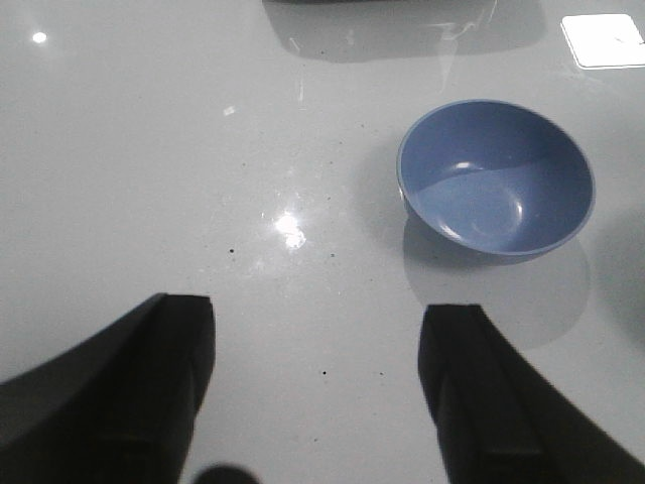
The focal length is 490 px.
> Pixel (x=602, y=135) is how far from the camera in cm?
43.3
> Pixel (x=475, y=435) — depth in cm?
7.6
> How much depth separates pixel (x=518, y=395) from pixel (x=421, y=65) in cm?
40.0
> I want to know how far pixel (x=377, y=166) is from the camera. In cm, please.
42.1
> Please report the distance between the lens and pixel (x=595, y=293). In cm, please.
35.8
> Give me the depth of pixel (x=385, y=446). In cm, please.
30.9
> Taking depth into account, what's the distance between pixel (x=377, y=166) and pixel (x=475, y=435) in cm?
35.4
